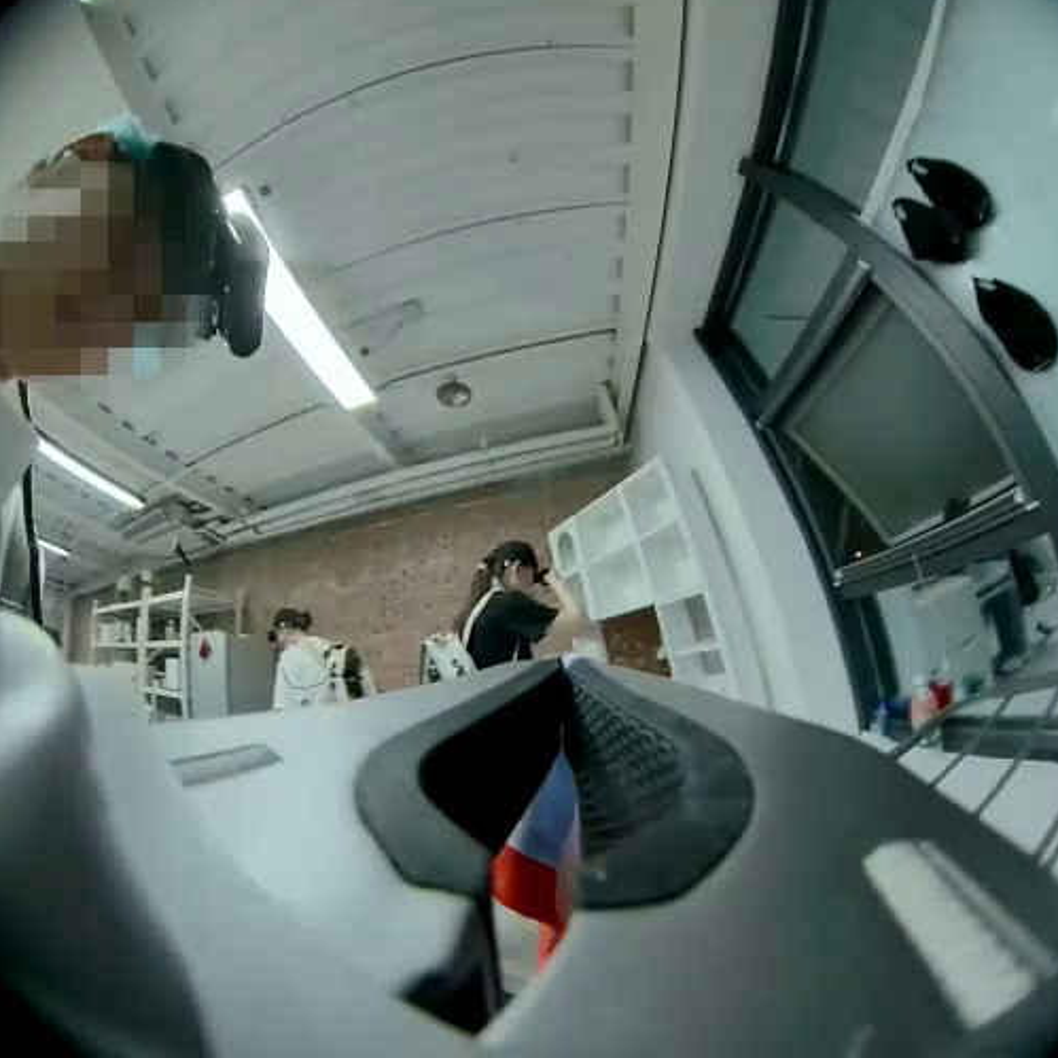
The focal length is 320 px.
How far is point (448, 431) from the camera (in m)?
2.488
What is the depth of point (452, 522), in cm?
255.5
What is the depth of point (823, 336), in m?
0.836
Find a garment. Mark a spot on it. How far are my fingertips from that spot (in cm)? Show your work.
Where the fingertips would meet: pixel (540, 655), depth ≈ 10.7 cm
Garment: pixel (514, 622), depth ≈ 101.0 cm
Forward = object depth - fingertip depth = 101.0 - 10.7 = 90.3 cm
Right of the fingertips ≈ -14.5 cm
Down from the fingertips ≈ 33.3 cm
Total distance = √(forward² + right² + down²) = √(90.3² + (-14.5)² + 33.3²) = 97.3 cm
